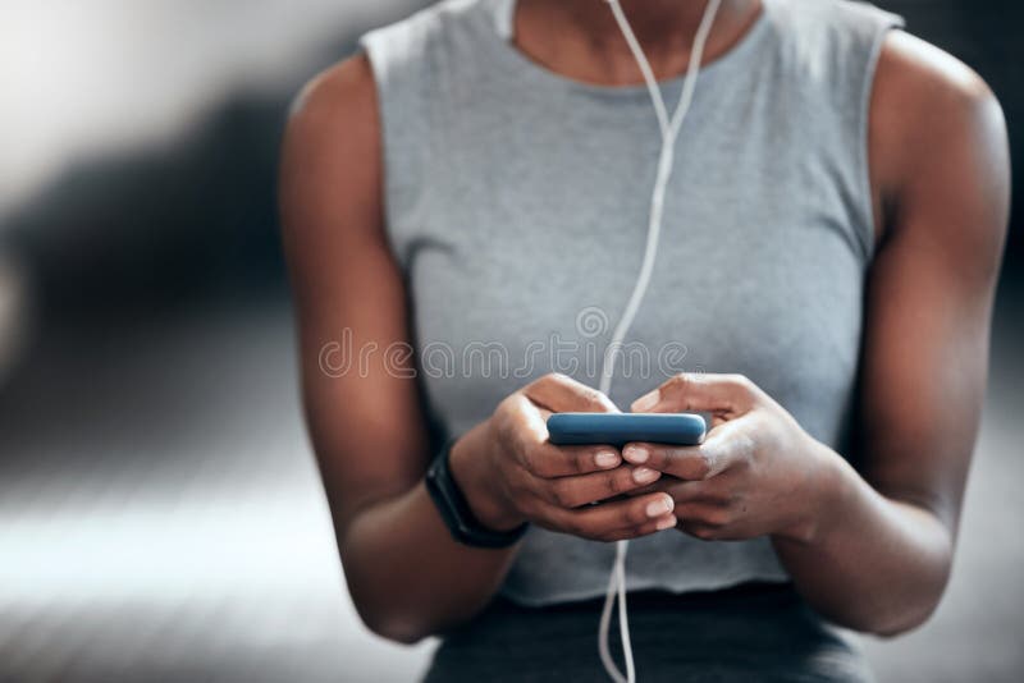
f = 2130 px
Report the depth value at the blue smartphone at (625, 429). Give it in millimetres. Leave out the unit.
Answer:
977
